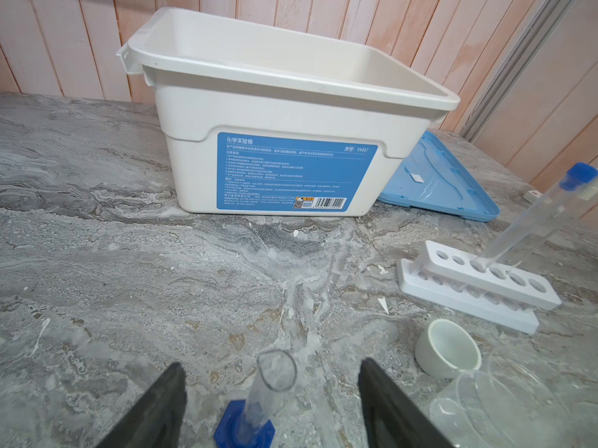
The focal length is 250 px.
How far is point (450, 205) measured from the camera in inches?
18.97

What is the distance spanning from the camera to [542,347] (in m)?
0.31

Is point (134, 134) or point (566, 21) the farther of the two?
point (566, 21)

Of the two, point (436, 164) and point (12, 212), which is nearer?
point (12, 212)

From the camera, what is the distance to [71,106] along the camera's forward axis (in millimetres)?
427

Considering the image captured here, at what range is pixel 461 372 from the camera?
222mm

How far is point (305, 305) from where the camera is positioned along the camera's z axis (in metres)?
0.27

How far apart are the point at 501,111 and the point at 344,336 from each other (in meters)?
0.81

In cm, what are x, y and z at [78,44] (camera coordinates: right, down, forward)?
(-39.1, -29.9, 41.1)

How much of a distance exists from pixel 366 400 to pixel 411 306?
0.24 m

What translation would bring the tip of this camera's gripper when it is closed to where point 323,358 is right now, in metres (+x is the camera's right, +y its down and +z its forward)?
(0.033, 0.063, 0.142)

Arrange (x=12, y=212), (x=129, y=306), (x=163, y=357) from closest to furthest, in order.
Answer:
(x=163, y=357)
(x=129, y=306)
(x=12, y=212)

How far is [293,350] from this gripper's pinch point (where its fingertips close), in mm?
150

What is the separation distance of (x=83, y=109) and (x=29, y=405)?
1.548 feet

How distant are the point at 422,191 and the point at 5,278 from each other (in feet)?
1.92

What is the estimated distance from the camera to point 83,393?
6.52 inches

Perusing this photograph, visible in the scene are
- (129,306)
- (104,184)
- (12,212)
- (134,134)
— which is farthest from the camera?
(134,134)

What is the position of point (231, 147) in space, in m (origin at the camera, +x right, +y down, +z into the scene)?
(-0.071, -0.074, 0.256)

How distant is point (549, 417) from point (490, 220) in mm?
311

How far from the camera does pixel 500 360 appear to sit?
285mm

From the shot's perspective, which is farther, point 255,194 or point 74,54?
point 74,54

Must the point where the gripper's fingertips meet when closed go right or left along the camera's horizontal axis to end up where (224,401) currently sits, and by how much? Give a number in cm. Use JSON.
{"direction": "left", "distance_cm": 4.7}

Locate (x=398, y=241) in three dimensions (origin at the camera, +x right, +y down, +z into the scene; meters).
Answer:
(0.141, 0.024, 0.382)

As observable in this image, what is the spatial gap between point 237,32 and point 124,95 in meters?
0.29

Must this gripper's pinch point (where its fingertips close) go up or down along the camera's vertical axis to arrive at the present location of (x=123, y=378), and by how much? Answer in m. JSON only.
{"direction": "down", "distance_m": 0.060}

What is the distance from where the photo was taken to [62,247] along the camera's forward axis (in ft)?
0.78

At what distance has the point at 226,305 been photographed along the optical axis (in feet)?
0.80
